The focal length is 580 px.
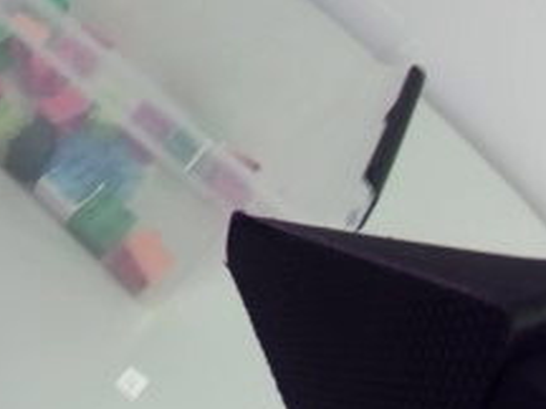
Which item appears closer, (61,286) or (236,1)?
(61,286)

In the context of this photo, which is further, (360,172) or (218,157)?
(360,172)

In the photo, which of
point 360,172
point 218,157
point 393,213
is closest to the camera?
point 218,157

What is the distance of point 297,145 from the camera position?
0.41 m

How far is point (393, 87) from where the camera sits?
318 mm

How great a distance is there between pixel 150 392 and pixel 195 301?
0.07m

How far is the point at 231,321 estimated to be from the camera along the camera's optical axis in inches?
15.52

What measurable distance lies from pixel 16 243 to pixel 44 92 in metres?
0.12

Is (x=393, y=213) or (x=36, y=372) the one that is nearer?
(x=36, y=372)

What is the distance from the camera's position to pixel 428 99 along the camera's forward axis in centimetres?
66.7

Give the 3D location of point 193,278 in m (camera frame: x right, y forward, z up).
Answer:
(-0.041, 0.308, -0.040)

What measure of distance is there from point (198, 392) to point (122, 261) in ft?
0.33

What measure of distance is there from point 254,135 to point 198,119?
0.153 ft

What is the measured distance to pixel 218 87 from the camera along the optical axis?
412 millimetres

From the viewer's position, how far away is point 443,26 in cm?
60.4

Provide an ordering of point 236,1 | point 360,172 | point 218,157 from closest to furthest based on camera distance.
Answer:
point 218,157
point 360,172
point 236,1

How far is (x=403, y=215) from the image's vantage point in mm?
536

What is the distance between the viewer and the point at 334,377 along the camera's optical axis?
0.262 feet

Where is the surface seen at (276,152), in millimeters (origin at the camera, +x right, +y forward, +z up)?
(3, 426, 38)

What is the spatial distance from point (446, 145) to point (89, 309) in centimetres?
43.8

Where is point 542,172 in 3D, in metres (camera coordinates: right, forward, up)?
(0.337, 0.656, 0.018)

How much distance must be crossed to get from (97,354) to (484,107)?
506 millimetres

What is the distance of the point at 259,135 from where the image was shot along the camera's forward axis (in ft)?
1.39
